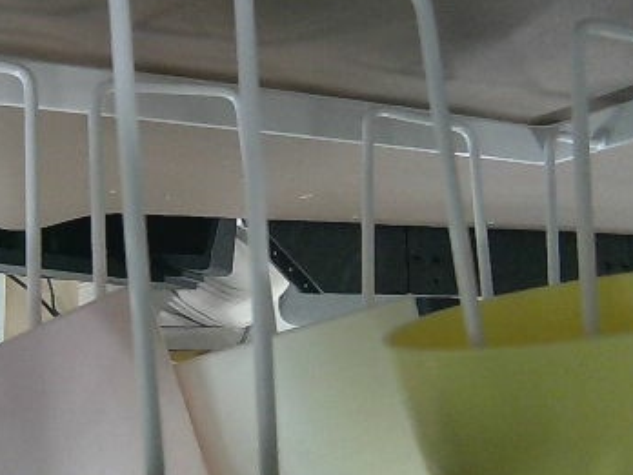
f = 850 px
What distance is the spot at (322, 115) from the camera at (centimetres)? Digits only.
28.4
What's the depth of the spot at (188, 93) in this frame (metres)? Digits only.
0.254
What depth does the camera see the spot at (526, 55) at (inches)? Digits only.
10.0
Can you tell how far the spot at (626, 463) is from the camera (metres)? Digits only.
0.134
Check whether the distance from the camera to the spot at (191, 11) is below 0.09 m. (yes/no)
No.
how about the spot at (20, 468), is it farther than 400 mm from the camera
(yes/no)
No.
